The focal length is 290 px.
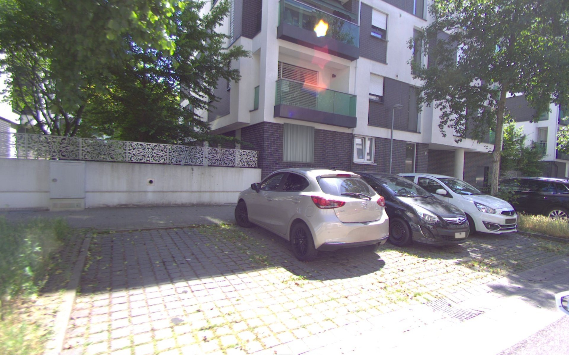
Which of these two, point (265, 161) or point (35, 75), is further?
point (265, 161)

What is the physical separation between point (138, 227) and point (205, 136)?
4752 millimetres

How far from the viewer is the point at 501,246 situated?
20.6ft

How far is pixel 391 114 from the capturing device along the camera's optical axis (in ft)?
47.1

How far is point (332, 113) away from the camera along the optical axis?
11.9m

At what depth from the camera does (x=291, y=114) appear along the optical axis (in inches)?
435

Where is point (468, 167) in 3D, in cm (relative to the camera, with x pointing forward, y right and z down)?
(1979, 1232, -78)

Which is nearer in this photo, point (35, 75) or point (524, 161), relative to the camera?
point (35, 75)

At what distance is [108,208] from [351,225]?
6.91 metres

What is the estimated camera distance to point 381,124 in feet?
46.5

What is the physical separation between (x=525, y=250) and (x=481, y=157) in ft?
54.3

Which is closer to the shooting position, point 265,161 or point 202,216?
point 202,216

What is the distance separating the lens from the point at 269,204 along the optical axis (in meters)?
5.67

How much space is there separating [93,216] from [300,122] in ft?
25.3

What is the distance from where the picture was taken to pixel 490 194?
315 inches

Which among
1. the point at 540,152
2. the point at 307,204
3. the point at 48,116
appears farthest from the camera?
the point at 540,152

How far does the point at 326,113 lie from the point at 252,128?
10.0ft

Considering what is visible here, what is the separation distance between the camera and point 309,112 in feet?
37.5

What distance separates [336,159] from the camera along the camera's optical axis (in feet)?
42.2

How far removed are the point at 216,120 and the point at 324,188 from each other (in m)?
10.5

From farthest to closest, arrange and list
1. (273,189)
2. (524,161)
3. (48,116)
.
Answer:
(524,161)
(48,116)
(273,189)

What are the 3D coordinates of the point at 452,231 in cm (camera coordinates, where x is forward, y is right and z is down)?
(566, 322, 97)

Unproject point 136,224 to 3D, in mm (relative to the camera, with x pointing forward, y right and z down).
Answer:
(6262, -3227, 916)
